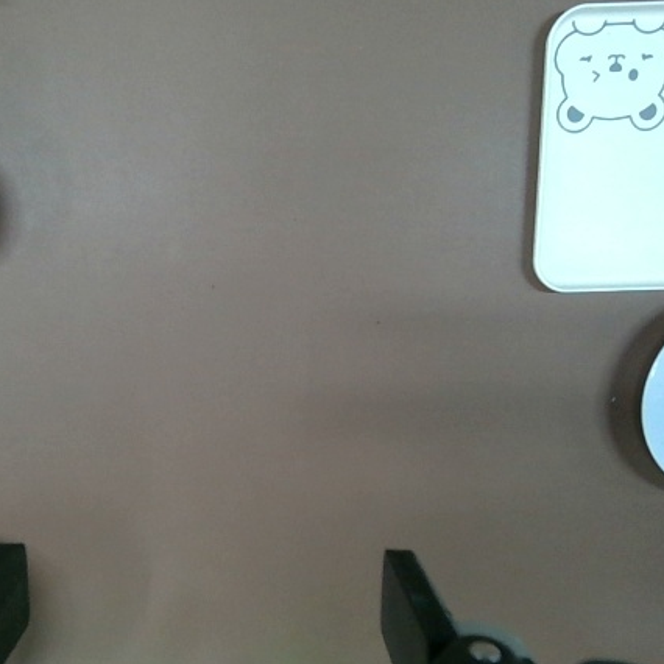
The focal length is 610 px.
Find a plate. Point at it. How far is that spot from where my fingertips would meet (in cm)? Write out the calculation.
Where the fingertips would meet: at (207, 581), depth ≈ 16.4 cm
Plate: at (639, 81), depth ≈ 57.2 cm
Ahead = object depth - fingertip depth = 57.2 - 16.4 = 40.8 cm
Right of the fingertips ≈ 38.8 cm
Down from the fingertips ≈ -32.1 cm
Straight-line distance = √(ahead² + right² + down²) = √(40.8² + 38.8² + (-32.1)²) = 64.8 cm
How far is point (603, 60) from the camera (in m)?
0.569
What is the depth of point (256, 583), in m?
0.678
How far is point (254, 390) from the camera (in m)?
0.637
